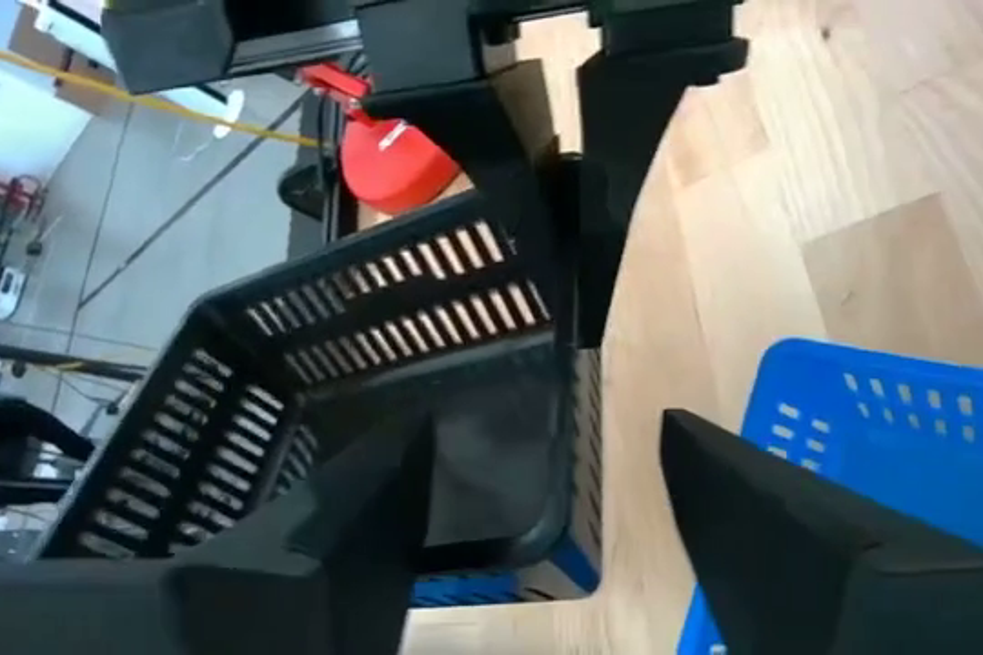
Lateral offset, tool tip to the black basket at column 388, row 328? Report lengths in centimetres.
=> 5.1 cm to the left
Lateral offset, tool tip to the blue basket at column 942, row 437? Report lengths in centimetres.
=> 12.8 cm to the right
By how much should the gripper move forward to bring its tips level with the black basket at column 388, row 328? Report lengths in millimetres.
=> 107 mm
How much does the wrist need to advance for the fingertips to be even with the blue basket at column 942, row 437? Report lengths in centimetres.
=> 6.5 cm
